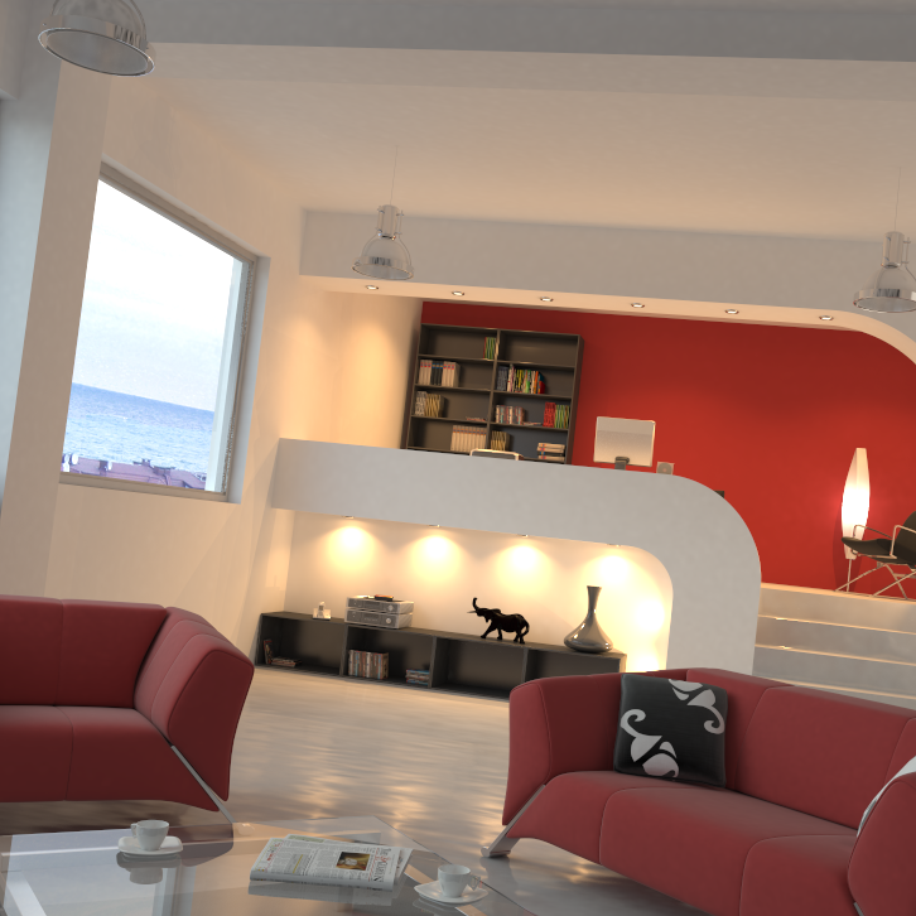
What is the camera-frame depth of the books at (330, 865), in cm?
282.6
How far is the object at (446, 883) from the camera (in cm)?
269.9
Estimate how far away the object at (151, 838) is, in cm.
280.5
